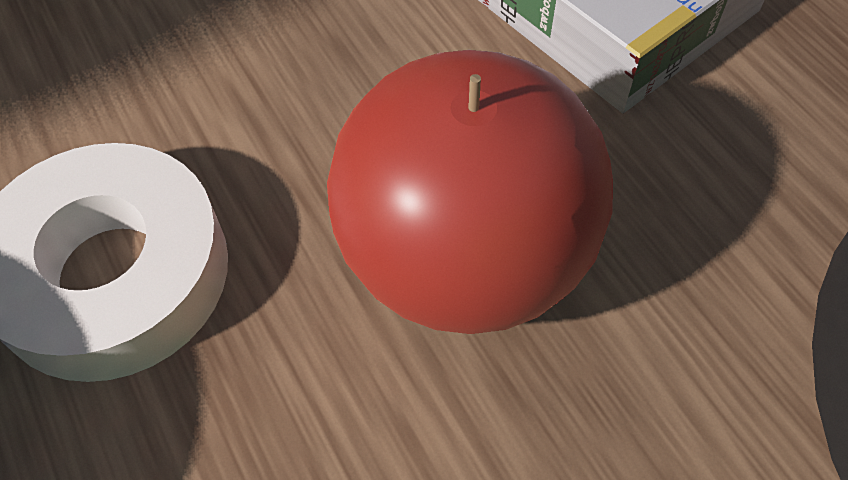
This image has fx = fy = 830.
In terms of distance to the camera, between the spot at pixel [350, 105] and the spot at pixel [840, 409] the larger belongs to the spot at pixel [350, 105].
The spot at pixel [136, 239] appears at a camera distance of 10.3 inches.
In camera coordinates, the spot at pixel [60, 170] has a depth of 9.9 inches.
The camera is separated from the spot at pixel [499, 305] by 7.9 inches.
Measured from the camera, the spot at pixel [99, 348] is 8.7 inches away.
